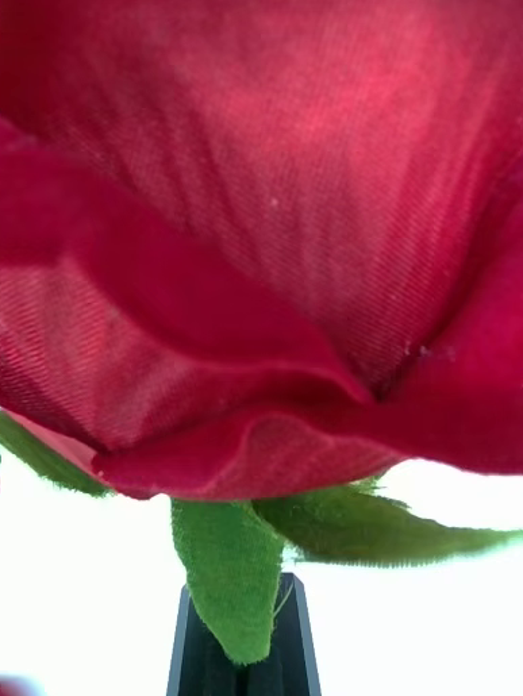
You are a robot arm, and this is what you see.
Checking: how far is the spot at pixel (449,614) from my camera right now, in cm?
Maybe 27 cm.
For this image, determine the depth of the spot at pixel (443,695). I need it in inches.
Its depth is about 11 in.
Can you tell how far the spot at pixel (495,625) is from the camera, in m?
Approximately 0.26 m.
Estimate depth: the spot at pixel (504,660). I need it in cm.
I'd estimate 27 cm.
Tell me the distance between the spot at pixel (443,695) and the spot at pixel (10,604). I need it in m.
I'd say 0.23 m.
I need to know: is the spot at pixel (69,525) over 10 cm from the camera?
Yes
